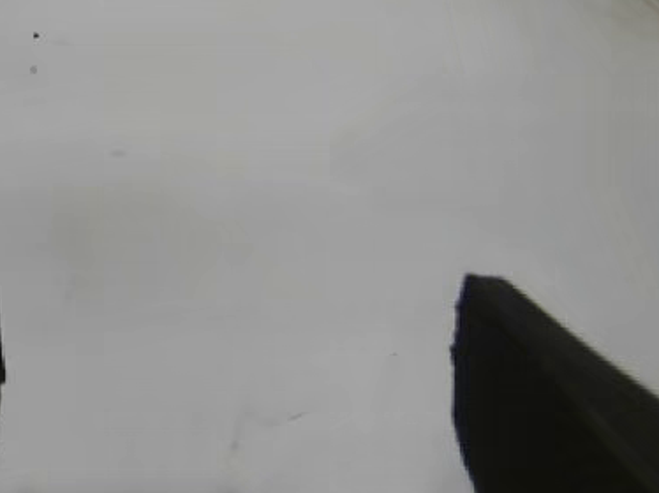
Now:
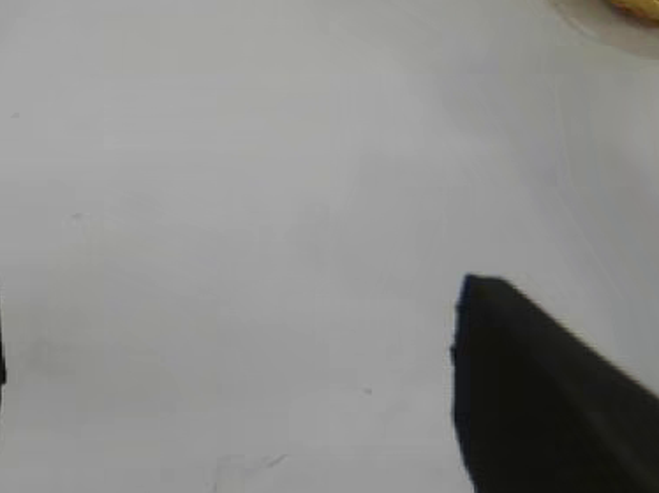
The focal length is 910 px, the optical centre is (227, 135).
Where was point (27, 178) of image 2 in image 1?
[65, 110]
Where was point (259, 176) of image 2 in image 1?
[299, 130]
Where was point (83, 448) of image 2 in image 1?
[105, 387]
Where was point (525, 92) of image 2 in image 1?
[582, 65]
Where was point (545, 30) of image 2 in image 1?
out of view
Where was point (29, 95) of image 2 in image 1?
[72, 22]
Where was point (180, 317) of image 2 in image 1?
[208, 267]
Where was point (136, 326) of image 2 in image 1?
[164, 272]
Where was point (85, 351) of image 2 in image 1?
[113, 292]
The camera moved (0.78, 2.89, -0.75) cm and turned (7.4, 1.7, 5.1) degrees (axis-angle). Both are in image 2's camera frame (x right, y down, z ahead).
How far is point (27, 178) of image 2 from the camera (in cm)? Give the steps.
In image 1: (65, 110)
Lens distortion: small
Without the rotation = (65, 110) rotated by (-7.4, -1.7, -5.1) degrees = (40, 244)
Disparity in y = 244 - 178 = 66 px
Pixels from centre = 244 - 135 = 109 px
Depth = (focal length * move down - pixels from centre * move ahead) / disparity = (910 * 2.89 - 109 * (-0.75)) / 66 = (2629.9 - (-81.75)) / 66 = 2711.65 / 66 = 41.1 cm
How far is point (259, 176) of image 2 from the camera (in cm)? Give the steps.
In image 1: (299, 130)
Lens distortion: small
Without the rotation = (299, 130) rotated by (-7.4, -1.7, -5.1) degrees = (277, 243)
Disparity in y = 243 - 176 = 67 px
Pixels from centre = 243 - 135 = 108 px
Depth = (focal length * move down - pixels from centre * move ahead) / disparity = (910 * 2.89 - 108 * (-0.75)) / 67 = (2629.9 - (-81)) / 67 = 2710.9 / 67 = 40.5 cm
